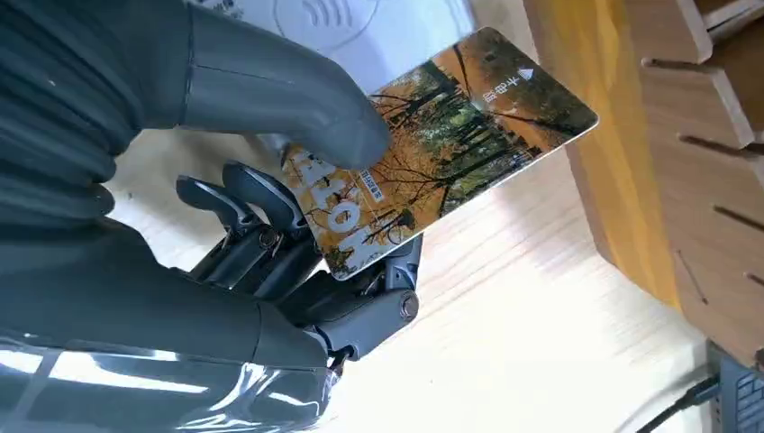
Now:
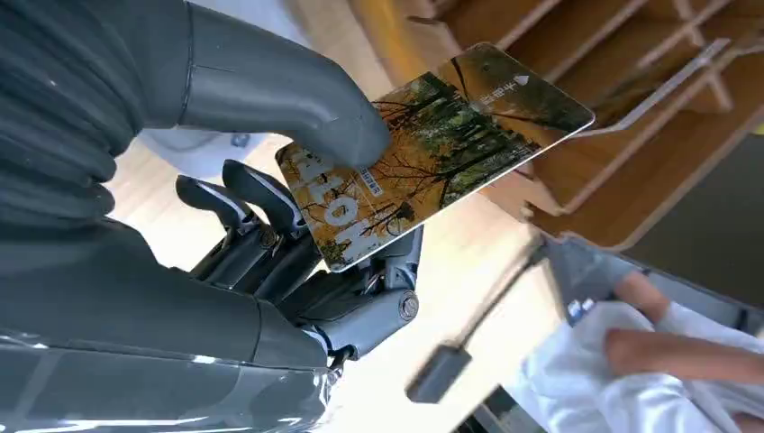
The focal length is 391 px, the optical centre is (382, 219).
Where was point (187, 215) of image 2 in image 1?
hidden
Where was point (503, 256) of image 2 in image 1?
[654, 379]
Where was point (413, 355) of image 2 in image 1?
out of view
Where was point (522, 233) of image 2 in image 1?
[685, 356]
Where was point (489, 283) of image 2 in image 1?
[624, 413]
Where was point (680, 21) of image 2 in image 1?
out of view
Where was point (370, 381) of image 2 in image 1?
out of view
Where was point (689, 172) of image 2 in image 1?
out of view
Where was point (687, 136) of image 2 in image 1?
out of view
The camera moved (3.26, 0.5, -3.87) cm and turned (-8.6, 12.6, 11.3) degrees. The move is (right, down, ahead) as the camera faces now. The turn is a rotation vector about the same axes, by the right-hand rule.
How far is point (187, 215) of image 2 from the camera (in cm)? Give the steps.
Match in image 1: hidden, so can't triangulate
Depth ≈ 22.0 cm
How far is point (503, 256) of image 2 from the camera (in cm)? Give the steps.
Match in image 1: (654, 379)
Lens distortion: small
Without the rotation = (654, 379) rotated by (8.6, -12.6, -11.3) degrees = (551, 261)
Shift in x = 551 - 503 = 48 px
Pixels from centre = 551 - 382 = 169 px
Depth = (focal length × move right - pixels from centre × move ahead) / shift = (391 × 3.26 - 169 × (-3.87)) / 48 = (1274.66 - (-654.03)) / 48 = 1928.69 / 48 = 40.2 cm
